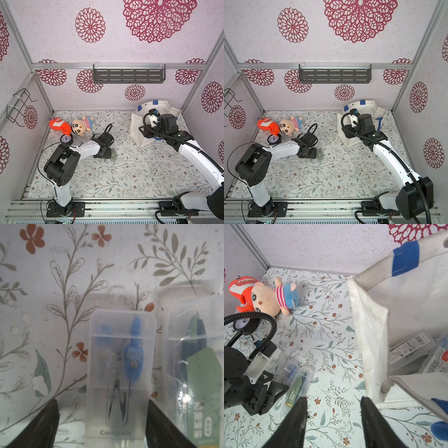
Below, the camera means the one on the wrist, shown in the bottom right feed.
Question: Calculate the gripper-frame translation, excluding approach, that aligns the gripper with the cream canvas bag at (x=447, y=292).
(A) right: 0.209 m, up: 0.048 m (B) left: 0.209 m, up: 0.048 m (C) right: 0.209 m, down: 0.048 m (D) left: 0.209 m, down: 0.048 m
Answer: (A) right: 0.209 m, up: 0.048 m

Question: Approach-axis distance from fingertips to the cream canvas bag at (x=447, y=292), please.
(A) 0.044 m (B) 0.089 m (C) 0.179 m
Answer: (C) 0.179 m

